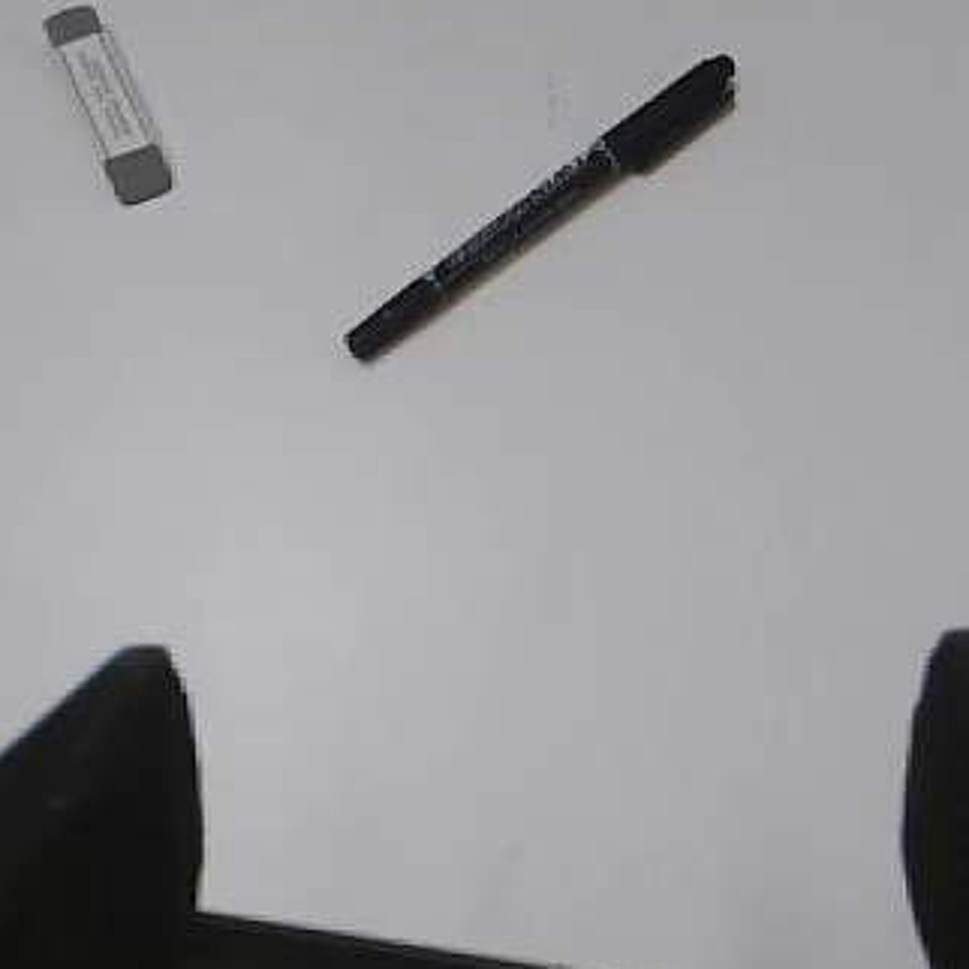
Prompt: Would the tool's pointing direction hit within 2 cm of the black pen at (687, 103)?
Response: No

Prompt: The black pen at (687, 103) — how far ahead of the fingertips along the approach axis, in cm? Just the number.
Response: 31.0

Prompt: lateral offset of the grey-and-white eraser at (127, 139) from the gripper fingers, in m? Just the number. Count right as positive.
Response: -0.112

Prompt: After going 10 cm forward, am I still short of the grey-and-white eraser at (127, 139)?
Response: Yes

